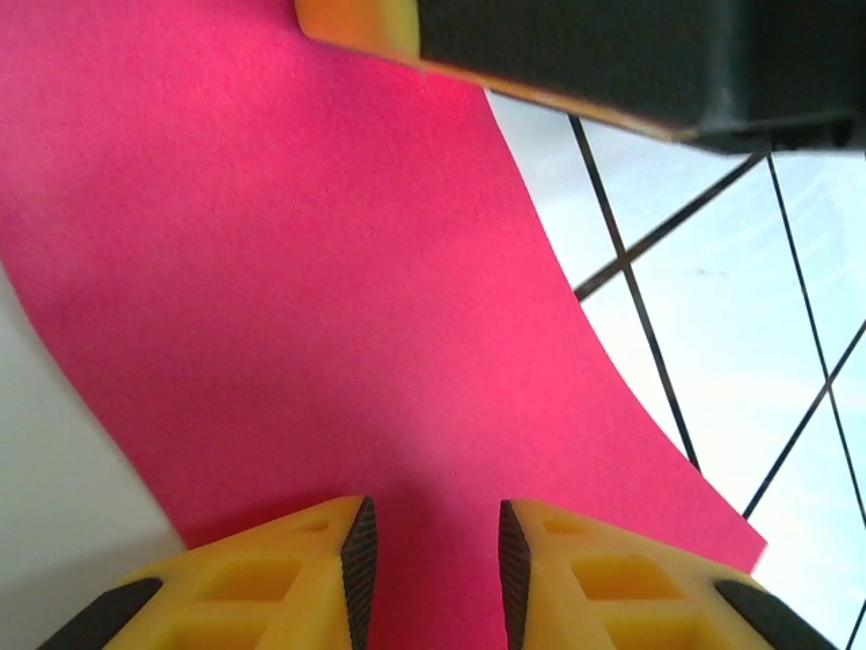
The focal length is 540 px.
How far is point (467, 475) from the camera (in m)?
0.110
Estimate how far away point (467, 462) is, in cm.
11.1
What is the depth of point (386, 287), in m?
0.101
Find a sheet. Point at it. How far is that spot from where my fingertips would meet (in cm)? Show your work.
Where the fingertips would meet: pixel (438, 523), depth ~ 9.4 cm
Sheet: pixel (340, 299), depth ~ 9.5 cm
Ahead = object depth - fingertip depth = 9.5 - 9.4 = 0.1 cm
Right of the fingertips ~ -1.7 cm
Down from the fingertips ~ -3.9 cm
Straight-line distance = sqrt(ahead**2 + right**2 + down**2) = sqrt(0.1**2 + (-1.7)**2 + (-3.9)**2) = 4.3 cm
